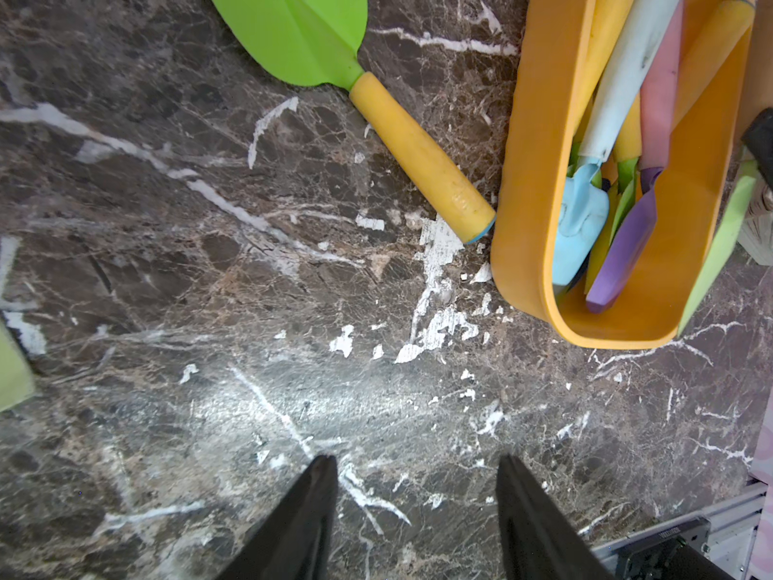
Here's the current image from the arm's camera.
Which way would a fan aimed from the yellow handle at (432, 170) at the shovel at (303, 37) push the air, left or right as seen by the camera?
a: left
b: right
a

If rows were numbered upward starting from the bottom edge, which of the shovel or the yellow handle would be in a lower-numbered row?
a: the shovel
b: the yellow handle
b

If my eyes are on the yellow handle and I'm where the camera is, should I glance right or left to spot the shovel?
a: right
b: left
b

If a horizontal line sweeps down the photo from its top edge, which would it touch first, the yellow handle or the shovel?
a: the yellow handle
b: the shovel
b

